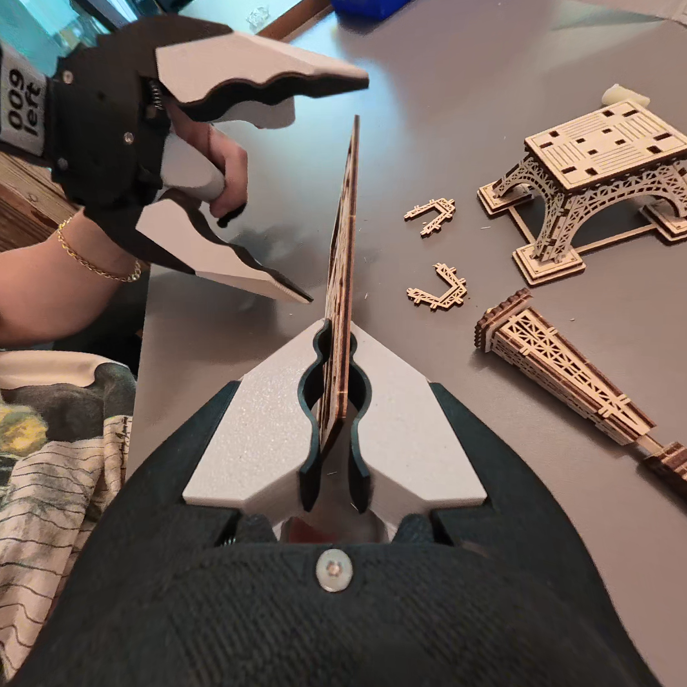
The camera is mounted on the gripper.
estimated depth of the surface at (141,113):
6 inches
dist the surface at (251,499) to the surface at (116,435):
10 inches
Euclidean distance the surface at (141,113) to the surface at (119,315):
12 inches
the surface at (116,435) range from camera:
10 inches
depth of the surface at (119,315):
15 inches
direct distance the surface at (326,61)–the surface at (415,226):
4 inches
closest between the surface at (326,61) and the surface at (415,226):
the surface at (326,61)
nearer to lens (the surface at (324,94) / the surface at (251,499)):
the surface at (251,499)
